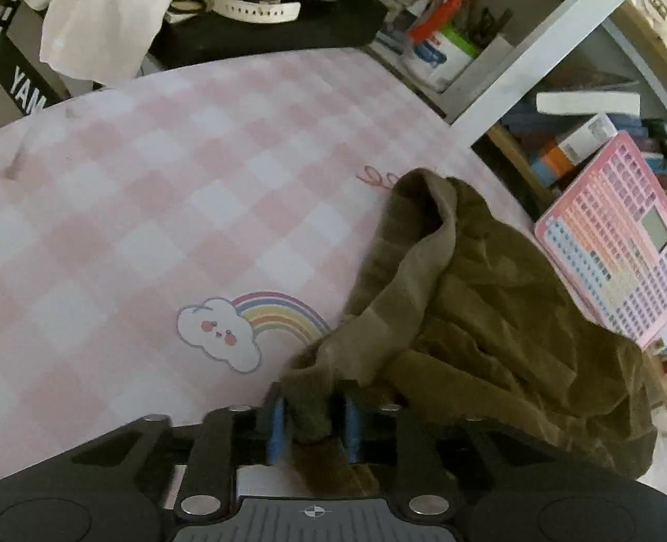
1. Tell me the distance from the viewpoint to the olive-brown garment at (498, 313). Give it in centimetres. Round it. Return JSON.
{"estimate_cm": 26}
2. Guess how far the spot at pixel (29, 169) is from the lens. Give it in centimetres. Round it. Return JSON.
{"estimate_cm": 15}
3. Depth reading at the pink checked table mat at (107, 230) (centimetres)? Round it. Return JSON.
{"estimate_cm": 16}
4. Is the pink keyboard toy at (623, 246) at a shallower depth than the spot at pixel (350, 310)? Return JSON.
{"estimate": false}
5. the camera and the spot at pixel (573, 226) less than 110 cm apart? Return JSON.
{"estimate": true}
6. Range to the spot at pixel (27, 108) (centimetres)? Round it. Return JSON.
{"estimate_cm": 60}
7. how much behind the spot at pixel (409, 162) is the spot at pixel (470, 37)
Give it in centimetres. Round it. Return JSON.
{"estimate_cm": 16}
